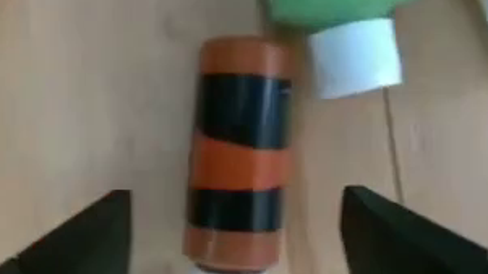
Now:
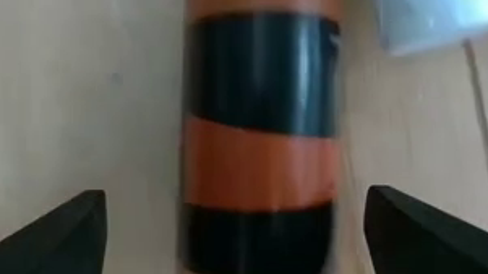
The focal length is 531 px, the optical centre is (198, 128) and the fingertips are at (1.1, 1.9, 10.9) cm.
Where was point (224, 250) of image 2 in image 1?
[213, 213]
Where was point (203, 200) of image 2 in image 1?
[202, 183]
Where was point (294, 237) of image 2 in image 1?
[256, 207]
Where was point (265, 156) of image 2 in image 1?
[242, 159]
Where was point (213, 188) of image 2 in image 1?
[209, 177]
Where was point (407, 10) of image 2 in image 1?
[331, 76]
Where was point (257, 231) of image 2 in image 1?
[234, 202]
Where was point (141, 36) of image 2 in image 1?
[168, 76]
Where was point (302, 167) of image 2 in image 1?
[264, 166]
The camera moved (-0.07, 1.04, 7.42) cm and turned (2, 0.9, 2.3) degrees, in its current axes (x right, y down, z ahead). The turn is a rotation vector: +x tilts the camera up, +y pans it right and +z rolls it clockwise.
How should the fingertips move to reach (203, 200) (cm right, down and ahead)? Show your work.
Match in image 1: (202, 183)
Lens distortion: small
With the camera's turn undone = (202, 183) rotated by (-2, -0.9, -2.3) degrees = (196, 202)
Parallax in x = 196 - 203 = -7 px, too small to triangulate
Estimated depth ≈ 10.3 cm
Right of the camera = (x - centre x) × depth / focal length = (203 - 198) × 10.3 / 531 = 0.1 cm
Down from the camera = (y - centre y) × depth / focal length = (200 - 128) × 10.3 / 531 = 1.4 cm
Offset = (right, down, depth) - fingertips = (0.1, 1.4, 10.3) - (1.1, 1.9, 10.9) = (-1.0, -0.5, -0.6) cm
Between the fingers? yes
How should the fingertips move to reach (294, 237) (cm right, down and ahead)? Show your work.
Match in image 1: (256, 207)
Lens distortion: small
With the camera's turn undone = (256, 207) rotated by (-2, -0.9, -2.3) degrees = (251, 224)
Parallax in x = 251 - 294 = -43 px
Pixels from centre = 251 - 198 = 53 px
Depth = (focal length × move right - pixels from centre × move ahead) / parallax = (531 × (-0.07) - 53 × 7.42) / (-43) = (-37.17 - 393.26) / (-43) = -430.43 / (-43) = 10.0 cm
Right of the camera = (x - centre x) × depth / focal length = (294 - 198) × 10.0 / 531 = 1.8 cm
Down from the camera = (y - centre y) × depth / focal length = (237 - 128) × 10.0 / 531 = 2.1 cm
Offset = (right, down, depth) - fingertips = (1.8, 2.1, 10.0) - (1.1, 1.9, 10.9) = (0.7, 0.2, -0.9) cm
Between the fingers? yes
